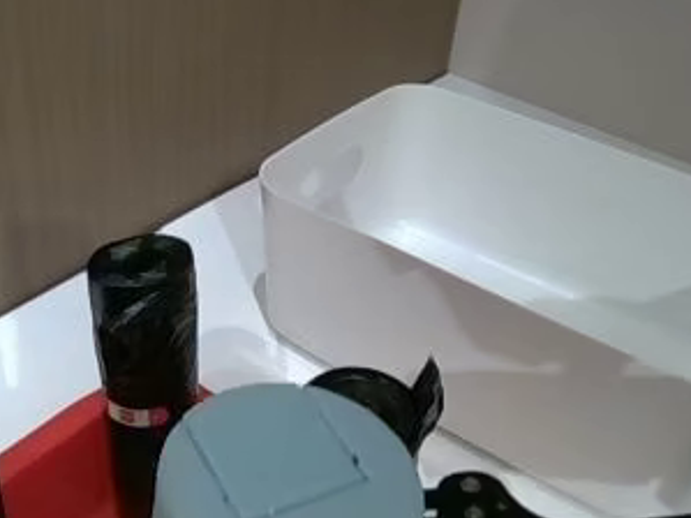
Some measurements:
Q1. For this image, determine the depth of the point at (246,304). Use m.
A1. That's 0.632 meters.

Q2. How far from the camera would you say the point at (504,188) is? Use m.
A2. It's about 0.664 meters away.

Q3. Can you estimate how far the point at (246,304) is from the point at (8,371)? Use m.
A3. Around 0.168 meters.

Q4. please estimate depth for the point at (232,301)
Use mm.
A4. 632 millimeters from the camera.

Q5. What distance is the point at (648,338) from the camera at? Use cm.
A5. 63.6 centimeters.

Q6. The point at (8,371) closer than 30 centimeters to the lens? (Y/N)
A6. N

